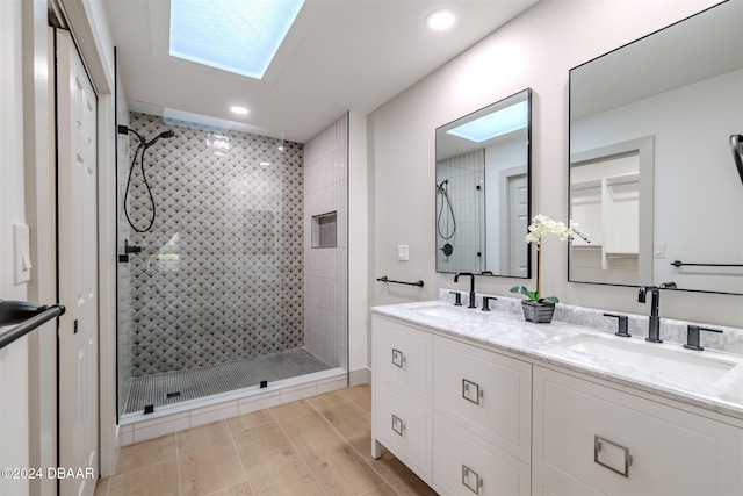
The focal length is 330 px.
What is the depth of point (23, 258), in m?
0.656
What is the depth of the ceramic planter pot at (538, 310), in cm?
150.0
